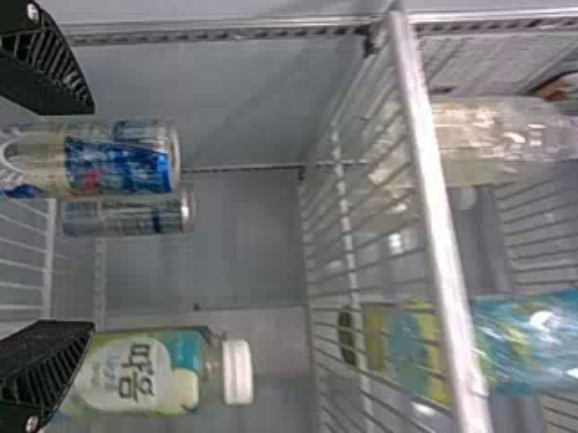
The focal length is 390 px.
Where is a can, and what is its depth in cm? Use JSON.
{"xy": [82, 157], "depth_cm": 25.9}
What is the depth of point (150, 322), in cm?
51.7
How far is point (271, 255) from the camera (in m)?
0.558
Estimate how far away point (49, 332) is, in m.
0.149
